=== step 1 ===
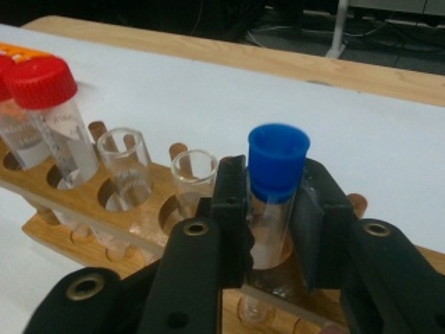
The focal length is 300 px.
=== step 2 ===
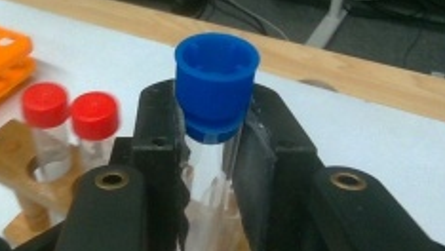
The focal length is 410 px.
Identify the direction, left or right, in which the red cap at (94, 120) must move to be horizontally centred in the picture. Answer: Right.
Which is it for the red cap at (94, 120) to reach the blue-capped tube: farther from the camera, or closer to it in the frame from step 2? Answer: Closer.
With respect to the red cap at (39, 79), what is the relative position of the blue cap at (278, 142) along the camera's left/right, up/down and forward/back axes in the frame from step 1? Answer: 3 inches right, then 1 inch down, then 1 inch back.
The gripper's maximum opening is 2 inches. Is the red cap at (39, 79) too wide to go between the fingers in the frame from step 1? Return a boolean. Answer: False
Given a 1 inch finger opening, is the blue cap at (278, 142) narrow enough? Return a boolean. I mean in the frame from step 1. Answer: True
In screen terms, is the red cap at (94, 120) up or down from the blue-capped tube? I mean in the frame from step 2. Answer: Down.
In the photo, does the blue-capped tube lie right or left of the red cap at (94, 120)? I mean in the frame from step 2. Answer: Right.
